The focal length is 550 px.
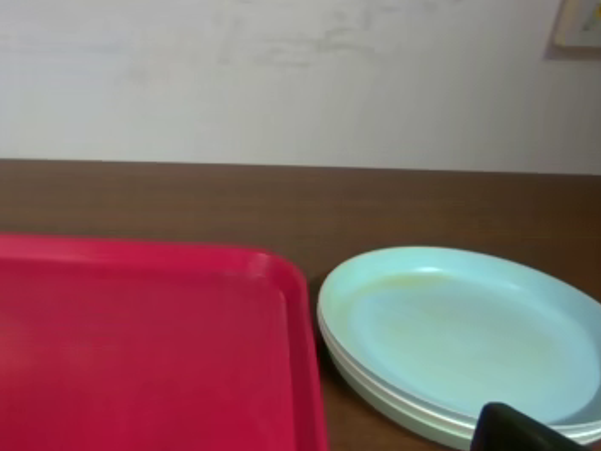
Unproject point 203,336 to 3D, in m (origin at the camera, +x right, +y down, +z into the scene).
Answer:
(-0.064, 0.073, 0.360)

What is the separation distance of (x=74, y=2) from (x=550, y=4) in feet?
1.534

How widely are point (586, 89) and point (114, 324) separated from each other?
1.789ft

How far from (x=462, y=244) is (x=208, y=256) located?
22.7cm

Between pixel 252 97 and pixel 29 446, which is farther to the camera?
pixel 252 97

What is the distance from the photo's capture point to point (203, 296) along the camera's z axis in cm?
39.8

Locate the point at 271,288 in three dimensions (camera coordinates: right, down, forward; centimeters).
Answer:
(-2.3, 4.7, 41.6)

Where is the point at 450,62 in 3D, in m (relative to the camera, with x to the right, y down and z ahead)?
(0.150, -0.168, 0.600)

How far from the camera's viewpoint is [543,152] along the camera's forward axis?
666mm

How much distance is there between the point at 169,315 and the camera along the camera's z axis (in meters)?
0.373

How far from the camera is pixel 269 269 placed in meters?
0.422

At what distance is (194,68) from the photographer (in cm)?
56.5

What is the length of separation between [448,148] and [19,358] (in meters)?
0.499

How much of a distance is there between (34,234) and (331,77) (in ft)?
1.106

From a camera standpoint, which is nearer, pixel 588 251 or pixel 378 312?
pixel 378 312

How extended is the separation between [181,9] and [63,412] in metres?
0.403

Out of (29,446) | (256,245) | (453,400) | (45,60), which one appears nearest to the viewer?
(29,446)

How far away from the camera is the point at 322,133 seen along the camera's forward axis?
621 mm

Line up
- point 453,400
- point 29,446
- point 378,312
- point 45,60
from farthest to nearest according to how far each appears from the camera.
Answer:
point 45,60 → point 378,312 → point 453,400 → point 29,446

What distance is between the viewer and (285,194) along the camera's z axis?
56.5 cm

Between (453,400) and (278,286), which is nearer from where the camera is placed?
(453,400)

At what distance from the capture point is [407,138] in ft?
2.089

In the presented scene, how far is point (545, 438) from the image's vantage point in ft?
0.275
